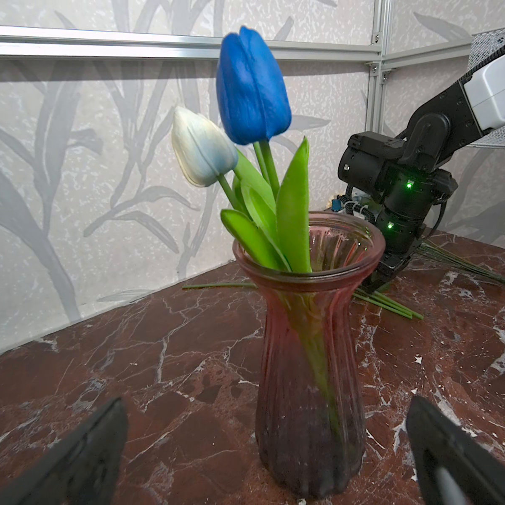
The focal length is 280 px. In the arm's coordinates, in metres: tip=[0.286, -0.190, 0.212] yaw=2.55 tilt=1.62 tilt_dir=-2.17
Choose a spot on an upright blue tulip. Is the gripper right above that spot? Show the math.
Upright blue tulip: pixel (252, 87)
Going straight down, the gripper lands: below the image
Offset right in the image ~ 0.003 m
Offset up in the image ~ 0.055 m
Image right, in the arm's axes = (cos(yaw), sin(yaw)) = (cos(2.55), sin(2.55)) = (-0.830, 0.558)
Image up, in the arm's axes = (-sin(yaw), cos(yaw)) = (-0.558, -0.830)
Move = offset right * image right + offset up * image up = 0.003 * (-0.830, 0.558) + 0.055 * (-0.558, -0.830) = (-0.033, -0.044) m
New position = tip + move = (0.286, -0.190) + (-0.033, -0.044) = (0.253, -0.234) m
Length of the move = sqrt((-0.033)**2 + (-0.044)**2) = 0.055 m
Lined up (within 0.02 m)? 0.055 >= 0.02, so no
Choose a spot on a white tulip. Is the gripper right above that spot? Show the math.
White tulip: pixel (202, 149)
Going straight down, the gripper lands: below the image
Offset right in the image ~ -0.031 m
Offset up in the image ~ 0.105 m
Image right, in the arm's axes = (cos(yaw), sin(yaw)) = (cos(2.55), sin(2.55)) = (-0.830, 0.558)
Image up, in the arm's axes = (-sin(yaw), cos(yaw)) = (-0.558, -0.830)
Move = offset right * image right + offset up * image up = -0.031 * (-0.830, 0.558) + 0.105 * (-0.558, -0.830) = (-0.033, -0.104) m
New position = tip + move = (0.286, -0.190) + (-0.033, -0.104) = (0.253, -0.294) m
Length of the move = sqrt((-0.033)**2 + (-0.104)**2) = 0.109 m
Lined up (within 0.02 m)? 0.109 >= 0.02, so no
